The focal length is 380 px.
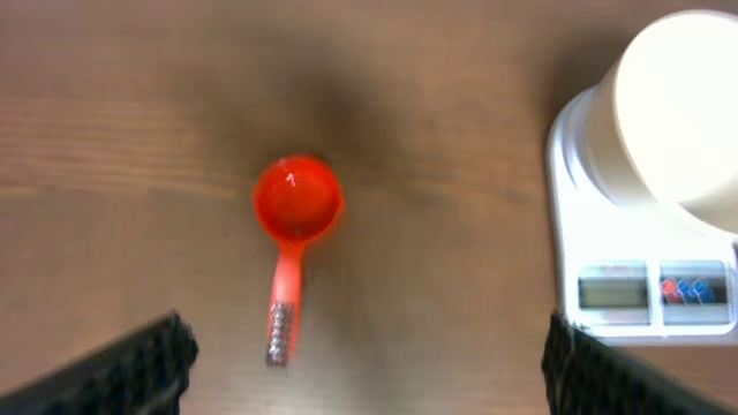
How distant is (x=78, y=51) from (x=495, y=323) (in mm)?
421

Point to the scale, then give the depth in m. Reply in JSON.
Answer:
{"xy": [646, 287], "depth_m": 0.310}

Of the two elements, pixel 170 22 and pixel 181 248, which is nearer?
pixel 181 248

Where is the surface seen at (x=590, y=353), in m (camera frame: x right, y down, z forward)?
(0.047, 0.031, 0.080)

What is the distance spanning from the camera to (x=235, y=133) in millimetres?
317

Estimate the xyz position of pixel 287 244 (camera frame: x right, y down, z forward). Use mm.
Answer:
(-63, 28, 280)

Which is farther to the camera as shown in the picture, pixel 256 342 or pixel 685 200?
pixel 685 200

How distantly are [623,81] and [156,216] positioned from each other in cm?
35.2

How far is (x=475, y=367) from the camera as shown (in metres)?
0.296

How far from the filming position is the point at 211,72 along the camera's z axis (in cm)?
32.8

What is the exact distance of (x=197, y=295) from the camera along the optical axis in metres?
0.285

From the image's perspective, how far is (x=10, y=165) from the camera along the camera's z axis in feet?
0.955

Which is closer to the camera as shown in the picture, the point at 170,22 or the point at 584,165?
the point at 584,165

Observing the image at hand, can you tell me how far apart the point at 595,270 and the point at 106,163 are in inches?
16.06

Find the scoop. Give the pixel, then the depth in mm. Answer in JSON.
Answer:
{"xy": [298, 202], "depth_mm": 306}

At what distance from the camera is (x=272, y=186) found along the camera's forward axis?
0.294 meters

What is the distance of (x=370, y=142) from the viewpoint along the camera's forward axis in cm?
33.0

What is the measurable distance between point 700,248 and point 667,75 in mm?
151

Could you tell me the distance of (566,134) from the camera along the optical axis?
12.35 inches
